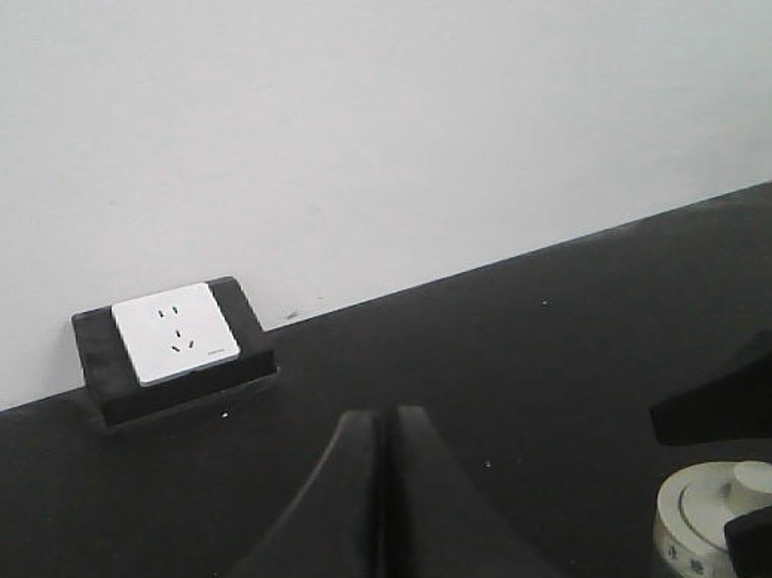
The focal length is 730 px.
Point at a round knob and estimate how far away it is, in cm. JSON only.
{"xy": [760, 485], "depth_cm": 29.9}
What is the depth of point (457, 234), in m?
0.83
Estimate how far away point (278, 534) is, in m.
0.08
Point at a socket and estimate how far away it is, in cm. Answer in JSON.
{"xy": [176, 330], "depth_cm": 62.8}
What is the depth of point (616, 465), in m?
0.49
